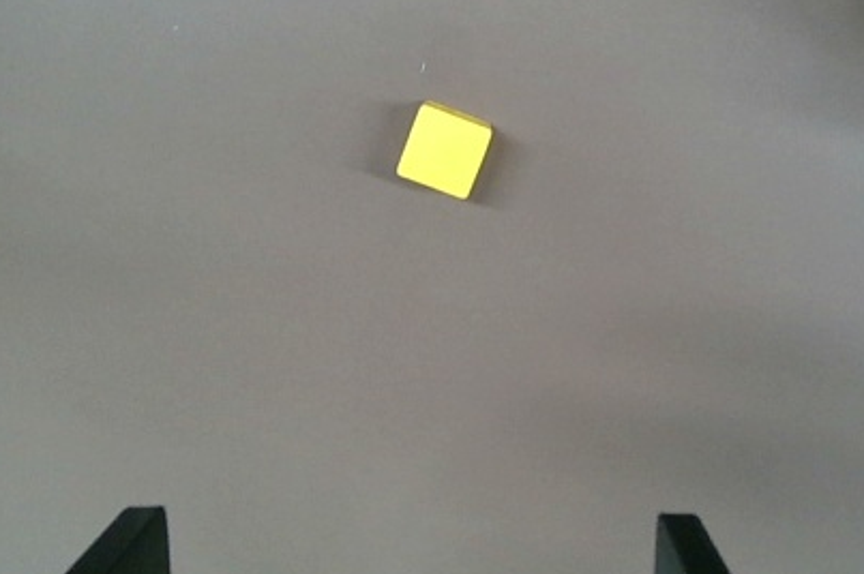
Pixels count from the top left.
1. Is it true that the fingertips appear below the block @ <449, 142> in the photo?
Yes.
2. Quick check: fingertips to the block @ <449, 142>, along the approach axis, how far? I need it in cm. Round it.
38 centimetres.
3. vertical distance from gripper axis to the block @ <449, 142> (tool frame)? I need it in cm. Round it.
7 centimetres up.
